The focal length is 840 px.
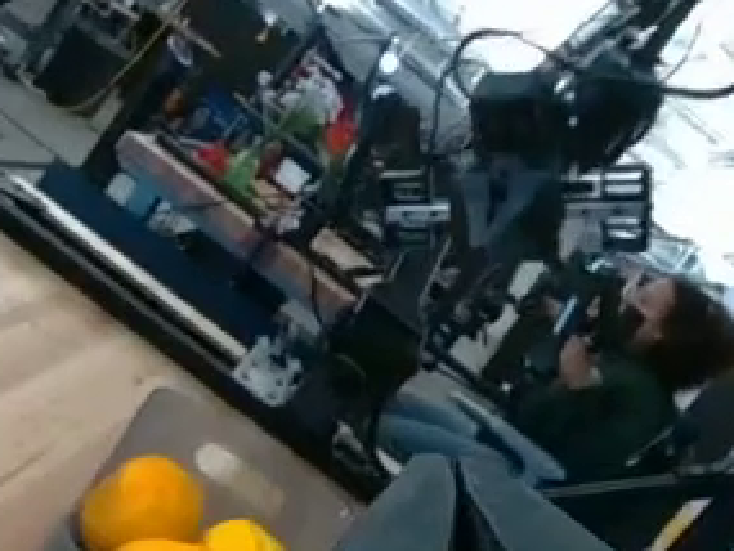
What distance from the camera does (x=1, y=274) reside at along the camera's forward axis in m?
0.667

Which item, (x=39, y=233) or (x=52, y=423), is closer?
(x=52, y=423)

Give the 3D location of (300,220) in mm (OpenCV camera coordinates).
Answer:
(-157, -126, 1985)

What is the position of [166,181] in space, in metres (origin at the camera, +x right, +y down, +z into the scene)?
(-0.424, -0.195, 1.797)

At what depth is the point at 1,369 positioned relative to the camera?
534 mm

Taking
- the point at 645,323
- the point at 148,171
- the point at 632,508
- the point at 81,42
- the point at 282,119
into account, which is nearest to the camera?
the point at 632,508

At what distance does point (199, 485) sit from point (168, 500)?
3.4cm

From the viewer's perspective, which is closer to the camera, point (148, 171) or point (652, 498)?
point (652, 498)

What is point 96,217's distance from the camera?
1.754 meters

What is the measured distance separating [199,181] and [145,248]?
0.209m

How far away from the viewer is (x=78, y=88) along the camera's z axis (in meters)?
5.439

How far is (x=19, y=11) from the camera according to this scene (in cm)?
537.7

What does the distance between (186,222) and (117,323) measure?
1120mm

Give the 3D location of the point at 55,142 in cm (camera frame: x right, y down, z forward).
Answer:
(-185.7, -78.1, 508.9)

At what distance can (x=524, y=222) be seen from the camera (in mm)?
519

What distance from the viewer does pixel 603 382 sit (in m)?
2.137

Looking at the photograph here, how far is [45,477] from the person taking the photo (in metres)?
0.461

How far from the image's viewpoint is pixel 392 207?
59.3 cm

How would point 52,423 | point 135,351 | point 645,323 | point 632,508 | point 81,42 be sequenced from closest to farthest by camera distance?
1. point 52,423
2. point 135,351
3. point 632,508
4. point 645,323
5. point 81,42

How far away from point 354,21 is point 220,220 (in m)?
3.551

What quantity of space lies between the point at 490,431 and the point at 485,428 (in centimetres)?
1.6

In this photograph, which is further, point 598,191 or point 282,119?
point 282,119

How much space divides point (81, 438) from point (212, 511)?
122mm
